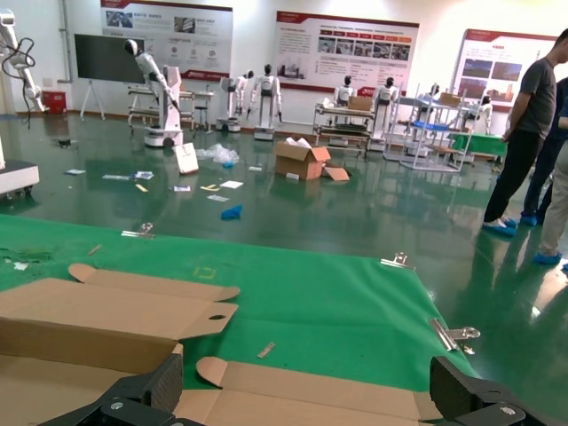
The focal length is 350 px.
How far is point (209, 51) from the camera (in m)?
6.381
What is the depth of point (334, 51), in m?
6.178
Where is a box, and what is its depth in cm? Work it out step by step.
Location: (303, 161)
Opposite edges: (276, 158), (322, 164)
Apparent size = √((322 - 276)² + (164 - 158)²) = 46 px
Real size ≈ 62.7 cm
Distance from the camera = focal length × real size / apparent size = 350 × 62.7 / 46 = 477.1 cm
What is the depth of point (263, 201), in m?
3.562
